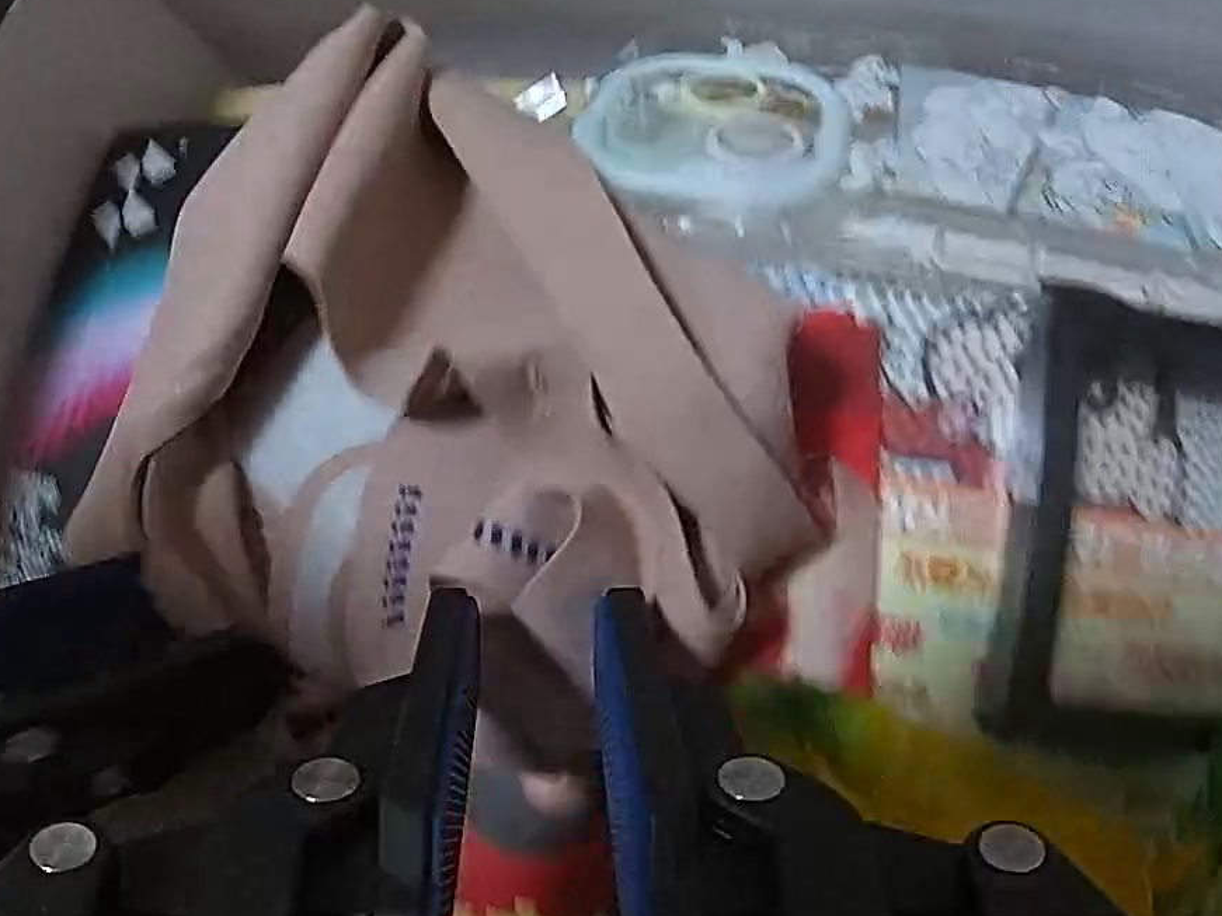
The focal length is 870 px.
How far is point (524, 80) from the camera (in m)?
0.190
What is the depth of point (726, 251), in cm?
15.6
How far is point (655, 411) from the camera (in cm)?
12.8
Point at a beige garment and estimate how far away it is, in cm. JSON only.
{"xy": [580, 382], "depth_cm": 13.5}
